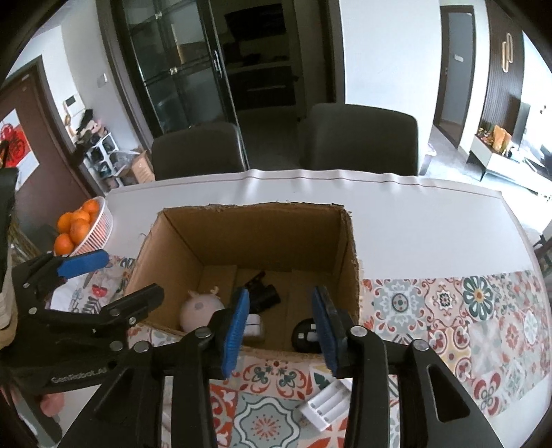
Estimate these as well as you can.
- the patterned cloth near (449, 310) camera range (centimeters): 25.1
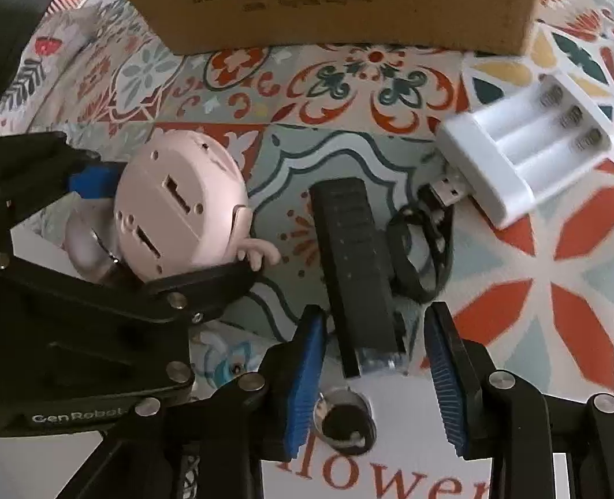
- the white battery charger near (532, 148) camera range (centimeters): 12.1
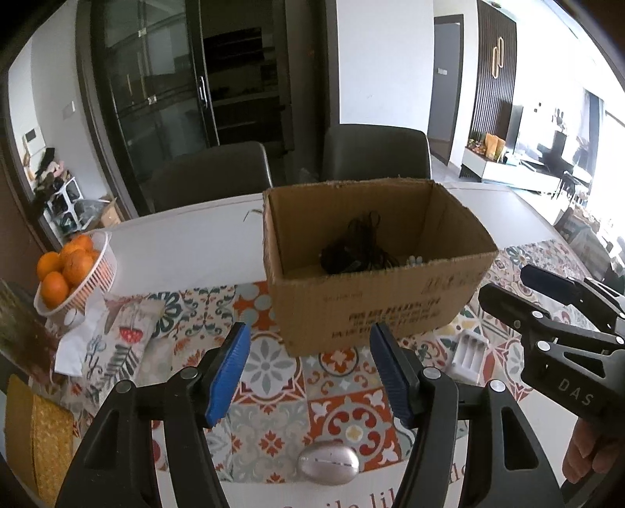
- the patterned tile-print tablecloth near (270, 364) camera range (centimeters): 27.9
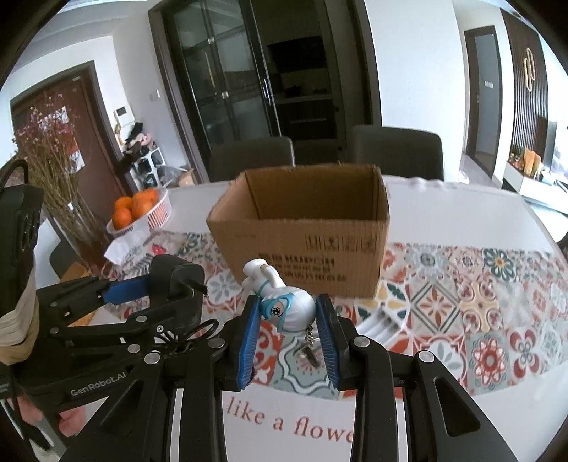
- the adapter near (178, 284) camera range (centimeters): 13.0
